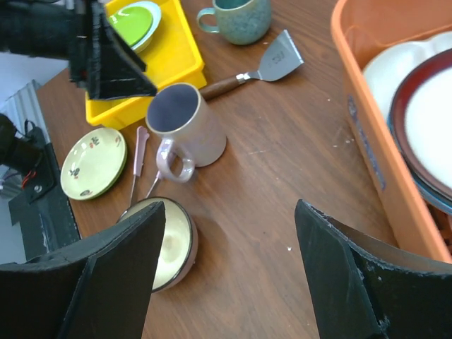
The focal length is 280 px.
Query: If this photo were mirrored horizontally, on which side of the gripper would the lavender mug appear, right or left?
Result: right
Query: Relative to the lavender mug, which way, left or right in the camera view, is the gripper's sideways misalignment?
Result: right
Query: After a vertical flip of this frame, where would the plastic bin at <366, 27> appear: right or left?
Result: right
